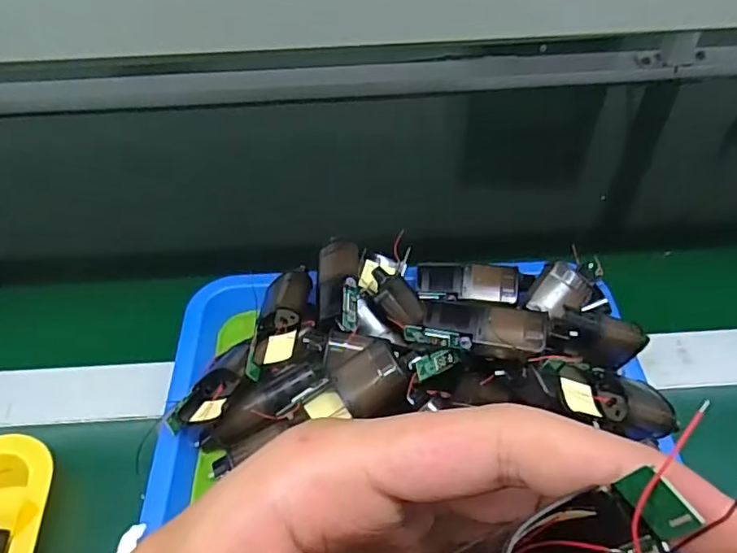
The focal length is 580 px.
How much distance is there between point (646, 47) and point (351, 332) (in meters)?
0.629

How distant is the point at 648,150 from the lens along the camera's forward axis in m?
0.856

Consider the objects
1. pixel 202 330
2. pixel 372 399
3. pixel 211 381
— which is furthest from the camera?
pixel 202 330

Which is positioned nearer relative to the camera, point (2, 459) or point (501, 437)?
point (501, 437)

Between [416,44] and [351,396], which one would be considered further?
[416,44]

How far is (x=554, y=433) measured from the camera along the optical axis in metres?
0.113

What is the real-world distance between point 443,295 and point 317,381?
12.1cm

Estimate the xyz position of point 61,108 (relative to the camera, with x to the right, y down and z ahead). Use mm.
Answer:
(-537, -294, 1014)

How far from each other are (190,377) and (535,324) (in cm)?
23.8

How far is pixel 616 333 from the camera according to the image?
1.292 ft

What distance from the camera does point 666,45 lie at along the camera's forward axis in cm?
75.5

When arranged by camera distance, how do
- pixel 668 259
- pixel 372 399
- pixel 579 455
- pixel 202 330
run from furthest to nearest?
pixel 668 259 → pixel 202 330 → pixel 372 399 → pixel 579 455

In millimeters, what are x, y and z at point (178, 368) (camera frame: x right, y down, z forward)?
(-137, 67, 418)

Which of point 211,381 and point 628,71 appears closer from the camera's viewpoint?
point 211,381

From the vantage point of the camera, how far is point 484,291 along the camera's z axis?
1.430ft

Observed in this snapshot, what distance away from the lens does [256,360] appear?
414 millimetres

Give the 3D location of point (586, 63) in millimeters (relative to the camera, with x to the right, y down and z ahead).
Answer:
(308, -301, 818)

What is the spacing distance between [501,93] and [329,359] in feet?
2.303

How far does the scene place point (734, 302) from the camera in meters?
0.690

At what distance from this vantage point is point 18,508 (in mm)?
359

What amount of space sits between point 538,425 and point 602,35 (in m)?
0.800

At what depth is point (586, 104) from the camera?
95.2cm

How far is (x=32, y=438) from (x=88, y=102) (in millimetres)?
819
